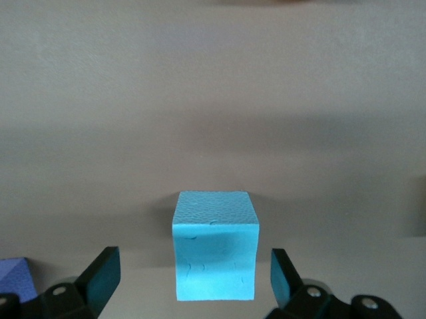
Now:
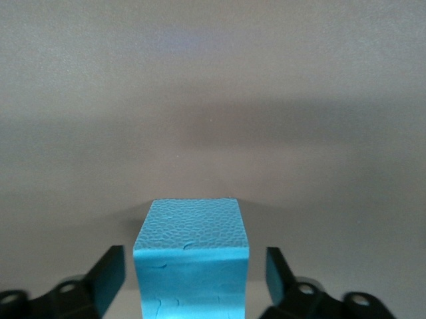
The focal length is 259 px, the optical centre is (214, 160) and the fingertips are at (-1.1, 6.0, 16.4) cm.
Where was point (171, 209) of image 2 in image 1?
[196, 198]
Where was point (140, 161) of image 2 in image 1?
[171, 159]
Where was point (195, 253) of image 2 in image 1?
[218, 228]
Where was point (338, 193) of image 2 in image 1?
[330, 189]
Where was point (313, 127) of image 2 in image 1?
[309, 135]
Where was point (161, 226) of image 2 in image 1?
[190, 209]
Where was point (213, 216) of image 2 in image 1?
[229, 204]
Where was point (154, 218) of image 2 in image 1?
[184, 204]
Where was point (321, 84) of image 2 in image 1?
[315, 101]
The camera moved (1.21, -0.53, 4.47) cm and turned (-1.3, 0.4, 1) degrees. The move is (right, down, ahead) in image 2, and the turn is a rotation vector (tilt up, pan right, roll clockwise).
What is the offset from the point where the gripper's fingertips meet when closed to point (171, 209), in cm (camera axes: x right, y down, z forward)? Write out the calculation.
Same point in image 1: (196, 198)
Lens distortion: small
Without the rotation = (196, 198) rotated by (1.3, -0.4, -1) degrees = (195, 192)
Disparity in x = 195 - 171 = 24 px
Pixels from centre = 195 - 214 = -19 px
Depth = (focal length * move right - pixels from centre * move ahead) / disparity = (259 * 1.21 - (-19) * 4.47) / 24 = (313.39 - (-84.93)) / 24 = 398.32 / 24 = 16.6 cm
Right of the camera = (x - centre x) * depth / focal length = (171 - 214) * 16.6 / 259 = -2.8 cm
Down from the camera = (y - centre y) * depth / focal length = (209 - 160) * 16.6 / 259 = 3.1 cm
From the fingertips = (right, down, depth) - fingertips = (-2.8, 3.1, 16.6) - (-1.1, 6.0, 16.4) = (-1.7, -2.9, 0.2) cm
Would closing now pinch that exact spot? no
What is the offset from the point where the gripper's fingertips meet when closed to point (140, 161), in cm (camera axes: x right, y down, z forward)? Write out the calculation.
Same point in image 1: (171, 159)
Lens distortion: small
Without the rotation = (171, 159) rotated by (1.3, -0.4, -1) degrees = (169, 154)
Disparity in x = 169 - 140 = 29 px
Pixels from centre = 169 - 214 = -45 px
Depth = (focal length * move right - pixels from centre * move ahead) / disparity = (259 * 1.21 - (-45) * 4.47) / 29 = (313.39 - (-201.15)) / 29 = 514.54 / 29 = 17.7 cm
Right of the camera = (x - centre x) * depth / focal length = (140 - 214) * 17.7 / 259 = -5.1 cm
Down from the camera = (y - centre y) * depth / focal length = (161 - 160) * 17.7 / 259 = 0.1 cm
From the fingertips = (right, down, depth) - fingertips = (-5.1, 0.1, 17.7) - (-1.1, 6.0, 16.4) = (-4.0, -5.9, 1.3) cm
Would closing now pinch that exact spot? no
